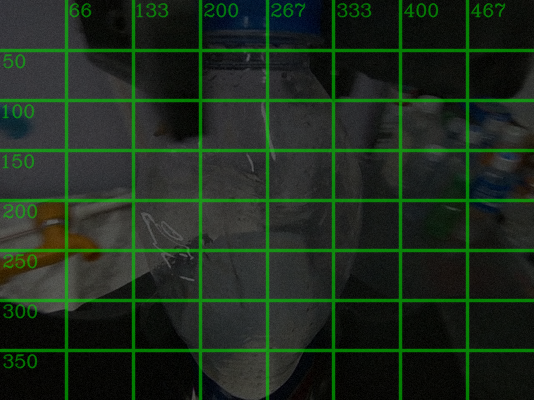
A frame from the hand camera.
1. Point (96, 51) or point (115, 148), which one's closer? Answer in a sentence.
That would be point (96, 51).
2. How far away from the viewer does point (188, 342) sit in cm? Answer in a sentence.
That's 8.1 centimetres.
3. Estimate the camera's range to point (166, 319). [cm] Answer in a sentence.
It's about 8.0 centimetres away.
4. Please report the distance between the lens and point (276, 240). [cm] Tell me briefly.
Estimated at 7.5 centimetres.
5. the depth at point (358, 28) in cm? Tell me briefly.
6.7 centimetres or so.
